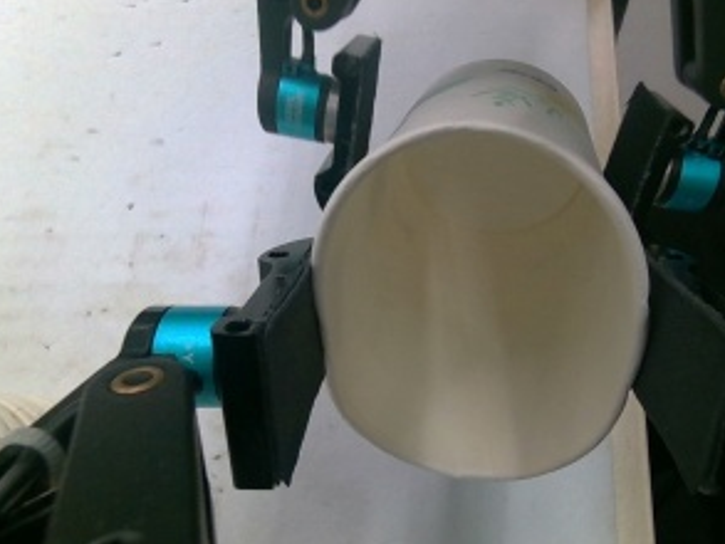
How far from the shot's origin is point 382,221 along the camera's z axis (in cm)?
11.4

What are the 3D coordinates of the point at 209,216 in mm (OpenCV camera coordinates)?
(-64, -24, 236)

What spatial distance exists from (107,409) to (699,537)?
32.3 centimetres

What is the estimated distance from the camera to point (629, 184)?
0.394 feet

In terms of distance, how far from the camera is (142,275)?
0.762ft

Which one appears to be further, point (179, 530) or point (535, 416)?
point (535, 416)

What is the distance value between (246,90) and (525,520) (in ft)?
0.70

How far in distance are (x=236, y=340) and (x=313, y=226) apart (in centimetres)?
15.9

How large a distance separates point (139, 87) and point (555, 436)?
9.72 inches

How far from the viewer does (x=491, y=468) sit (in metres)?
0.09

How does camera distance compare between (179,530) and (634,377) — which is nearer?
(179,530)

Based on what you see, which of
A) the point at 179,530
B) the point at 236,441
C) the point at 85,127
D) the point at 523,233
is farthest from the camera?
the point at 85,127

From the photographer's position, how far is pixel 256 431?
0.253 feet

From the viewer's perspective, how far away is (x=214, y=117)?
0.25 metres

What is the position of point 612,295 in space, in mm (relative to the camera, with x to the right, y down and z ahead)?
(43, 4, 89)

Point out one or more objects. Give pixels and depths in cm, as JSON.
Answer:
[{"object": "cup", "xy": [481, 310], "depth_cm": 12.2}]

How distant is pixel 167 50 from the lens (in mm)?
267

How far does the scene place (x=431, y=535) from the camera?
0.609ft
